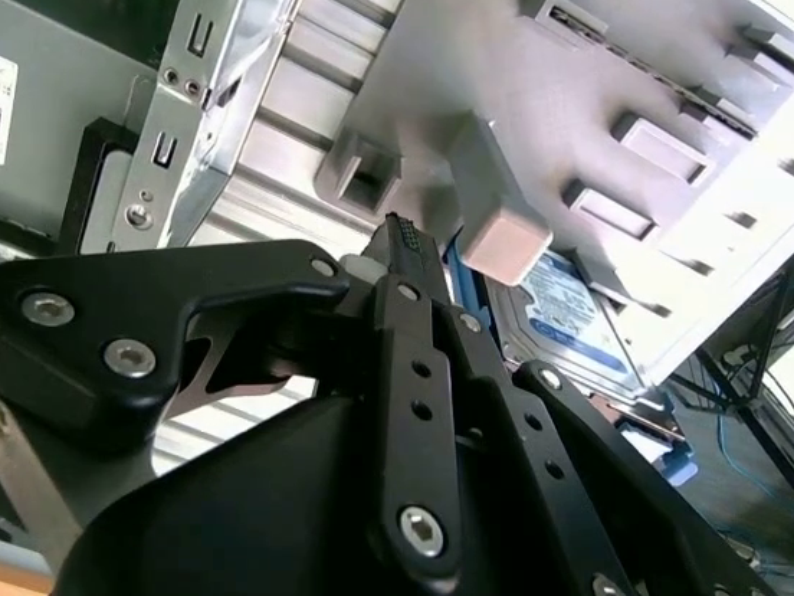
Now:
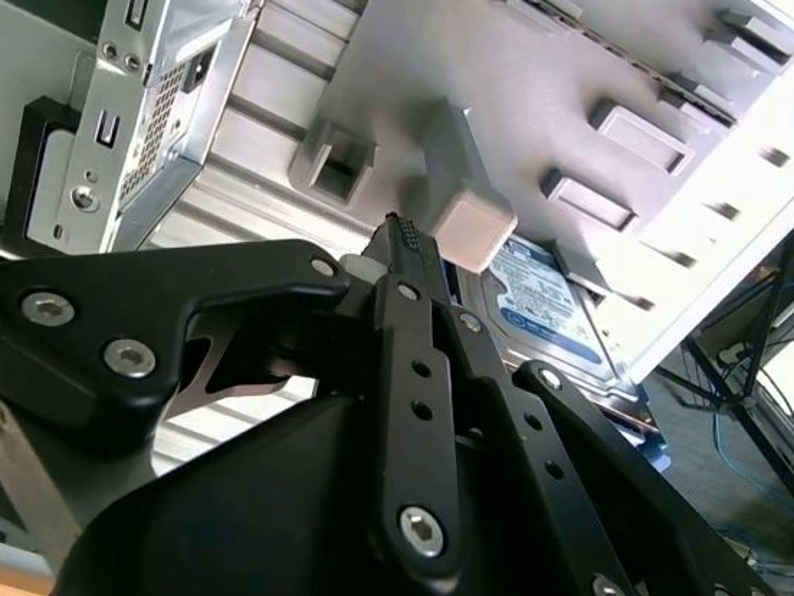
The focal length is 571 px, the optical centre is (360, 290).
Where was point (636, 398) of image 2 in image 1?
[662, 406]
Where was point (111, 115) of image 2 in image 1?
[169, 138]
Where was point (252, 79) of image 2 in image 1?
[281, 92]
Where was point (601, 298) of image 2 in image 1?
[623, 307]
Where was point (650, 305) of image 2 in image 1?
[668, 312]
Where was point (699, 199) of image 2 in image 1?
[718, 209]
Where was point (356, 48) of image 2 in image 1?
[383, 61]
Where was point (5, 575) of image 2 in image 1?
[17, 576]
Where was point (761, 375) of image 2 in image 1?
[767, 377]
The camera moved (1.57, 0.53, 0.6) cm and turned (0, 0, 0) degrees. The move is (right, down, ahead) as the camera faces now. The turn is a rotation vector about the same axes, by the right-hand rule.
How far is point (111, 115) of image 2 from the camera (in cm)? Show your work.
Match in image 1: (169, 138)
Lens distortion: small
Without the rotation = (169, 138) rotated by (0, 0, 0) degrees = (169, 138)
Shift in x = 169 - 111 = 58 px
Pixels from centre = 169 - 360 = -191 px
Depth = (focal length * move right - pixels from centre * move ahead) / shift = (571 * 1.57 - (-191) * 0.6) / 58 = (896.47 - (-114.6)) / 58 = 1011.07 / 58 = 17.4 cm
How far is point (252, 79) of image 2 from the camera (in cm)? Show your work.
Match in image 1: (281, 92)
Lens distortion: small
Without the rotation = (281, 92) rotated by (0, 0, 0) degrees = (281, 92)
Shift in x = 281 - 252 = 29 px
Pixels from centre = 281 - 360 = -79 px
Depth = (focal length * move right - pixels from centre * move ahead) / shift = (571 * 1.57 - (-79) * 0.6) / 29 = (896.47 - (-47.4)) / 29 = 943.87 / 29 = 32.5 cm
